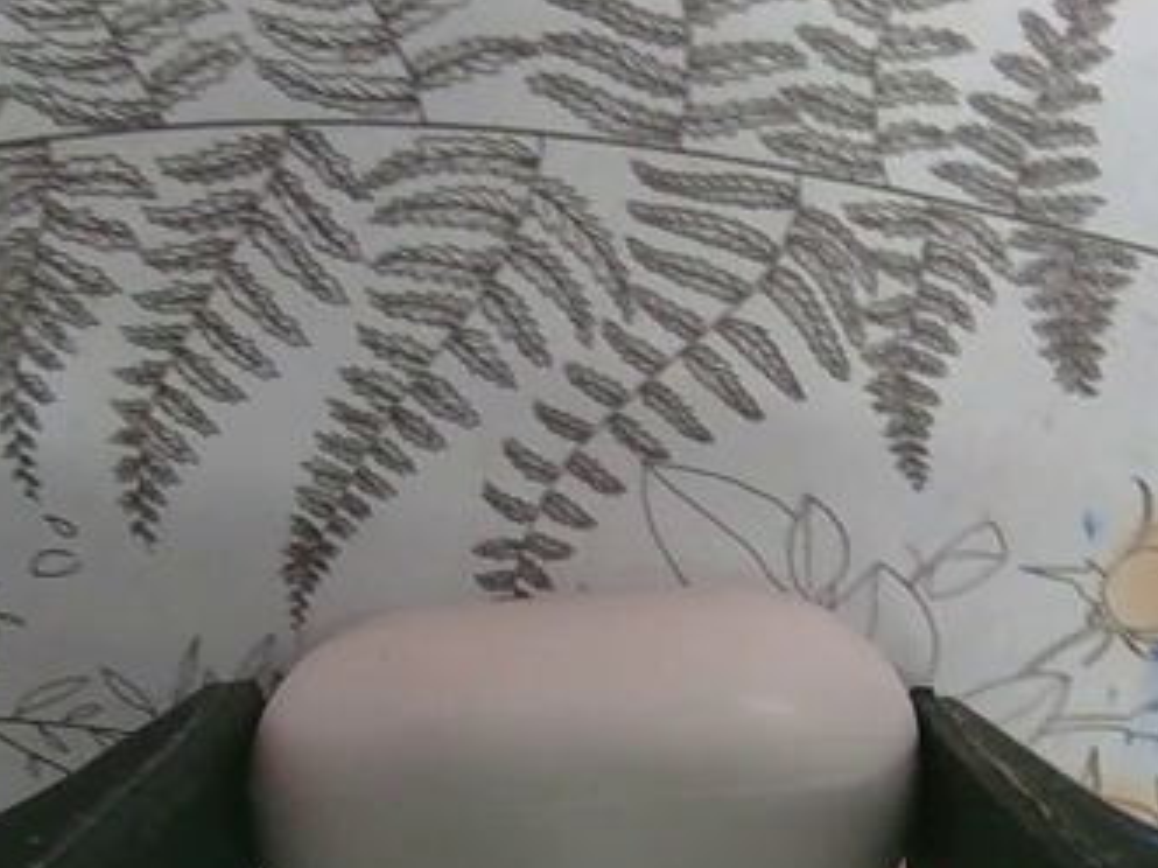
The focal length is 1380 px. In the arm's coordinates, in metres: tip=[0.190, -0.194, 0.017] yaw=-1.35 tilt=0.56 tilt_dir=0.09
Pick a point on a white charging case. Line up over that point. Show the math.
White charging case: at (669, 775)
Going straight down, the gripper lands at: (586, 728)
Offset right in the image: about 0.005 m
Offset up in the image: about 0.006 m (as if seen from straight overhead; perspective puts the point's pixel below the landing spot)
Image right, in the arm's axes = (cos(yaw), sin(yaw)) = (cos(-1.35), sin(-1.35)) = (0.219, -0.976)
Image up, in the arm's axes = (-sin(yaw), cos(yaw)) = (0.976, 0.219)
Move = offset right * image right + offset up * image up = 0.005 * (0.219, -0.976) + 0.006 * (0.976, 0.219) = (0.007, -0.004) m
Target = tip + move = (0.190, -0.194) + (0.007, -0.004) = (0.197, -0.198) m
Distance to move = sqrt(0.007^2 + (-0.004)^2) = 0.008 m
Lined up already (within 0.02 m)? 0.008 < 0.02, so yes
